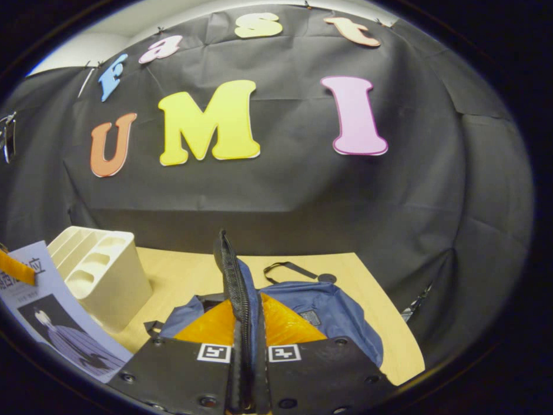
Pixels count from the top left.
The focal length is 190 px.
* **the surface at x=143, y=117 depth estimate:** 21.0 inches
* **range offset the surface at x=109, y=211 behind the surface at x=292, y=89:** 4.7 inches
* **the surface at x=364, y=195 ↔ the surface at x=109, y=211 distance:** 39.4 inches
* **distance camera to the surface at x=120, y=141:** 21.8 inches
